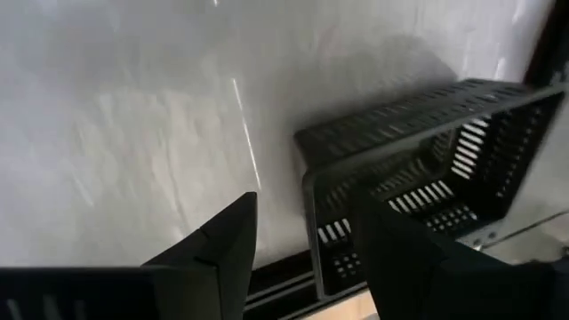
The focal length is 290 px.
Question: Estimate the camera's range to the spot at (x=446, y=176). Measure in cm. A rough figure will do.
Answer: 25 centimetres.

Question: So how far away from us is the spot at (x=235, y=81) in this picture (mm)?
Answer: 150 millimetres.

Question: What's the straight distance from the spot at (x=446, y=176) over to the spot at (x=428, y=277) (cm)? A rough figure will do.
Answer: 22 centimetres.

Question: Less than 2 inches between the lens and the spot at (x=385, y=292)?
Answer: No.

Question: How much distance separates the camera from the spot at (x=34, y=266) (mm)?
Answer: 165 millimetres.

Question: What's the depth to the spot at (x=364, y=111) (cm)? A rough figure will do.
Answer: 19 centimetres.

